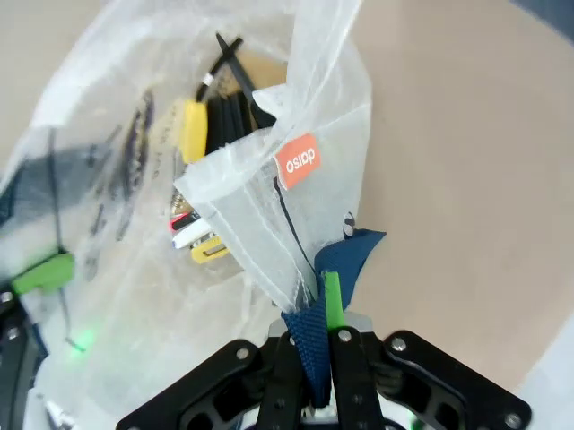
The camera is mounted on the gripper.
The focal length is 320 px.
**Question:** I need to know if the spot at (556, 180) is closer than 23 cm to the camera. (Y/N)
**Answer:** N

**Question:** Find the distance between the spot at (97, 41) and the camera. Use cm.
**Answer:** 31

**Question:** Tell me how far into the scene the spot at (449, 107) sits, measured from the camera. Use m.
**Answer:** 0.33

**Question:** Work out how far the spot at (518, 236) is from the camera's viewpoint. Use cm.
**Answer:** 38

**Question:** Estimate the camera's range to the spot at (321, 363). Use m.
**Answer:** 0.10

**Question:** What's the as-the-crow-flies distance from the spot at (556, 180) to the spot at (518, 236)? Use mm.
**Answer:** 100

